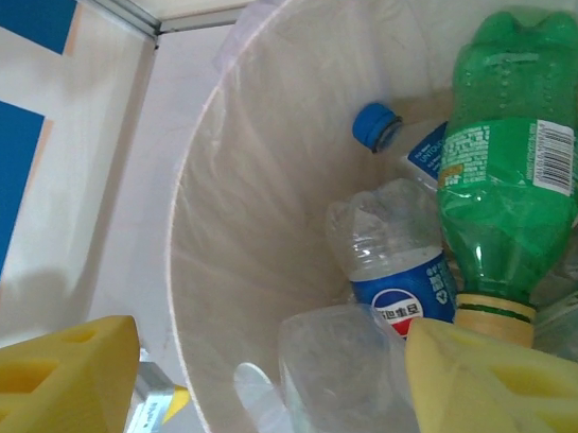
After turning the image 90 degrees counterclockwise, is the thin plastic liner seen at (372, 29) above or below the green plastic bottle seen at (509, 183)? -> below
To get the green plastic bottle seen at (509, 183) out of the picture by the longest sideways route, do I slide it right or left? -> left
